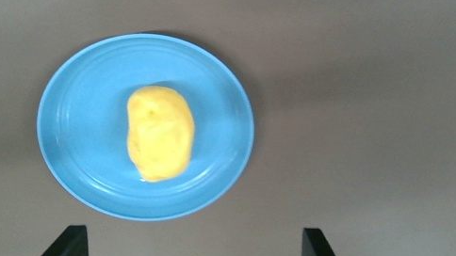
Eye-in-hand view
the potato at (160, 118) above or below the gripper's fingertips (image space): above
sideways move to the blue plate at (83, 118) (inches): left 5
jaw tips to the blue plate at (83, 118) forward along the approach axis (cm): 19
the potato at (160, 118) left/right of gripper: left
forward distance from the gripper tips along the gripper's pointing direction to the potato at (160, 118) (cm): 15
